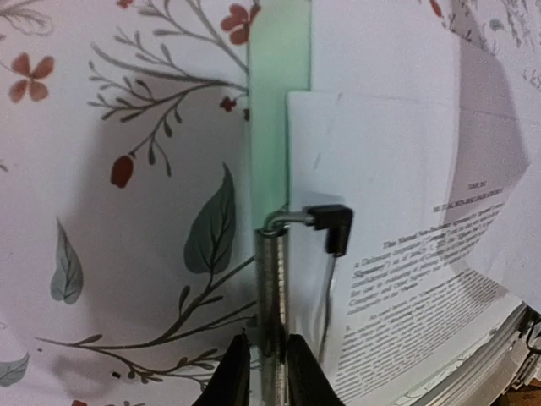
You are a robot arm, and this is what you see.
[request] Tell me: the point at column 428, row 359 or the point at column 278, row 196, which is nearer the camera?
[reply] The point at column 278, row 196
[request] Now determine: the point at column 353, row 229 or the point at column 224, row 99, which is farther from the camera?
[reply] The point at column 353, row 229
[request] Compared with the clip at pixel column 327, row 227, is the point at column 164, row 90 farther from the camera? (Y/N)
[reply] N
[request] Give the 3D distance separating the point at column 278, row 196 and the clip at pixel column 327, row 227. Use centimeters.
[reply] About 1.8 centimeters
[request] Between the point at column 428, row 241 and the folder at pixel column 280, row 101, which is at greater depth?
[reply] The point at column 428, row 241
[request] How far is the folder at pixel column 280, row 101 to the point at column 118, row 115? Use centimeters.
[reply] About 4.2 centimeters
